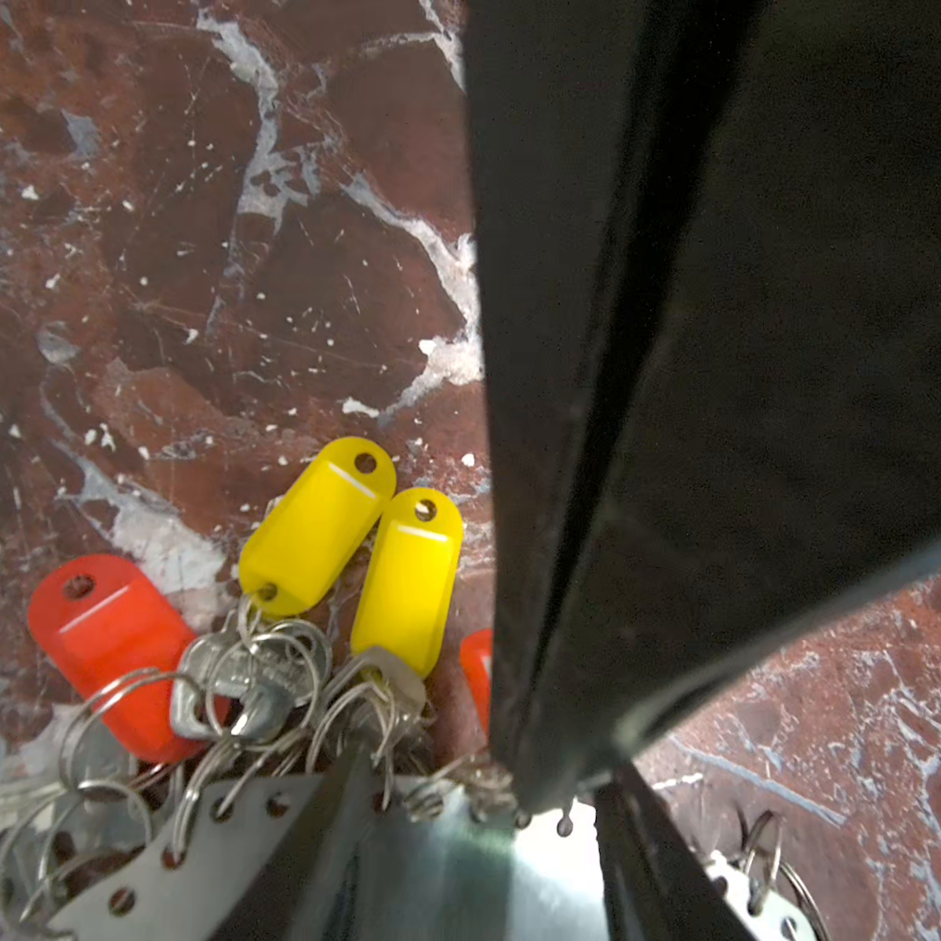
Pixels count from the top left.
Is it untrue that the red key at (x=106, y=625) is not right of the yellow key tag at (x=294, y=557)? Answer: no
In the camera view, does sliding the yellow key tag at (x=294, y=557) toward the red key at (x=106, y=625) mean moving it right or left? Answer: left
